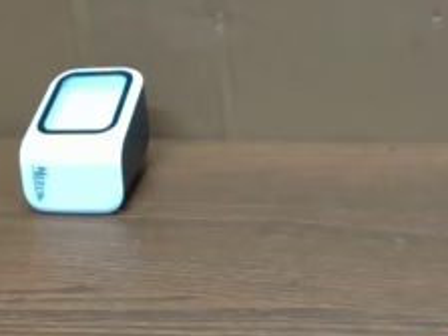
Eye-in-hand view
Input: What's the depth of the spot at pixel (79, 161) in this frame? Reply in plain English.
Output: 20.9 inches.
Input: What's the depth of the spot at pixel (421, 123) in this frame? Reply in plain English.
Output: 24.6 inches.
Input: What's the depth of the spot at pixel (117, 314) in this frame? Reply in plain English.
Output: 16.4 inches.
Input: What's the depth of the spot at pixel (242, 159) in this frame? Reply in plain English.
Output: 24.3 inches.
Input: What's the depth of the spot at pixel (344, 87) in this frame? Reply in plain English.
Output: 24.8 inches.
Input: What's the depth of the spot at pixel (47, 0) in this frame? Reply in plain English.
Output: 26.2 inches.
